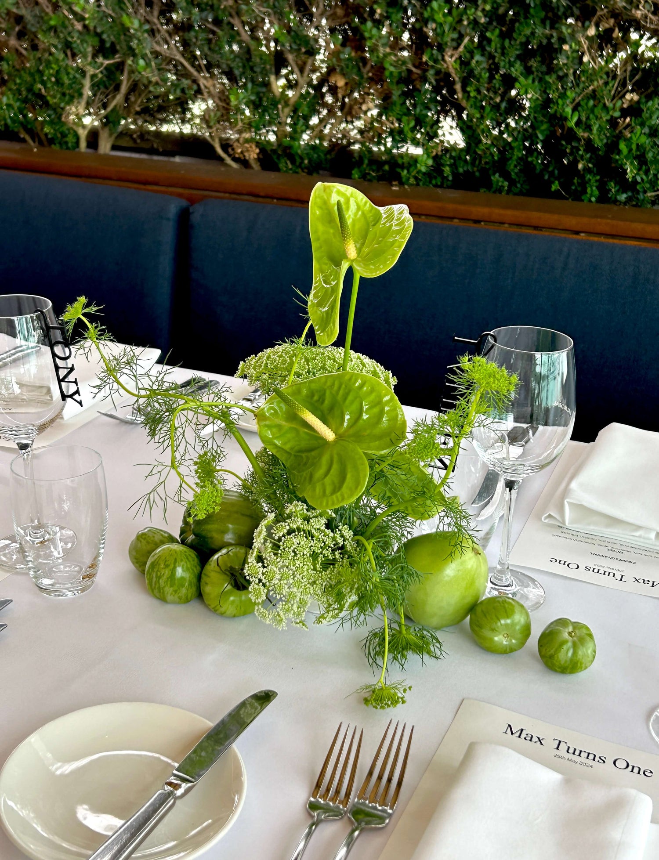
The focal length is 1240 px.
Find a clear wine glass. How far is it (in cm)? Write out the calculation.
Pixel: (526, 429)
Opposite edges: (510, 594), (536, 328)
Apparent size = √((536 − 510)² + (594 − 328)²) = 267 px
Physical size ≈ 19.5 cm
Distance = focal length × physical size ÷ apparent size = 1240 × 19.5 ÷ 267 = 90.6 cm
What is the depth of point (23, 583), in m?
0.937
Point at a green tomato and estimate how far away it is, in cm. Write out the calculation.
Pixel: (444, 579)
Opposite edges: (437, 629), (451, 532)
Apparent size = √((451 − 437)² + (629 − 532)²) = 98 px
Physical size ≈ 6.8 cm
Distance = focal length × physical size ÷ apparent size = 1240 × 6.8 ÷ 98 = 86.0 cm
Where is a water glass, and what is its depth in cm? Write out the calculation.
Pixel: (59, 517)
Opposite edges: (58, 445), (64, 596)
Apparent size = √((64 − 58)² + (596 − 445)²) = 151 px
Physical size ≈ 11.0 cm
Distance = focal length × physical size ÷ apparent size = 1240 × 11.0 ÷ 151 = 90.3 cm
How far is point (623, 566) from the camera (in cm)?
98.0
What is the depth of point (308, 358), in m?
0.850
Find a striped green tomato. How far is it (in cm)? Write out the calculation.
Pixel: (174, 573)
Opposite edges: (168, 543), (179, 602)
Apparent size = √((179 − 168)² + (602 − 543)²) = 60 px
Physical size ≈ 4.3 cm
Distance = focal length × physical size ÷ apparent size = 1240 × 4.3 ÷ 60 = 88.9 cm
